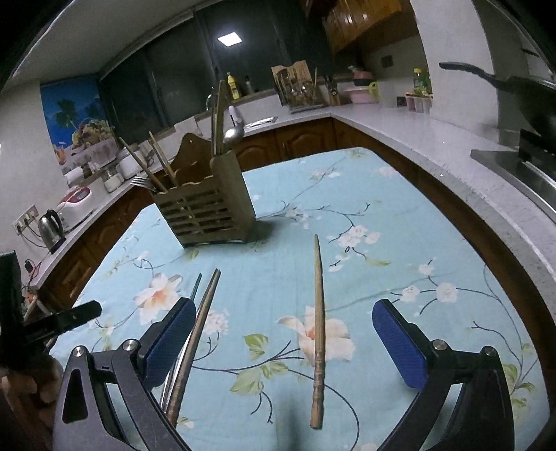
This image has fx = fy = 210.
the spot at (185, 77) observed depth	145.6 cm
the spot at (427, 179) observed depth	32.4 cm
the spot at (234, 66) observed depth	141.5 cm
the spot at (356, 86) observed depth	124.7 cm
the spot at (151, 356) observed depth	6.1 cm
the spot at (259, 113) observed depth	154.8 cm
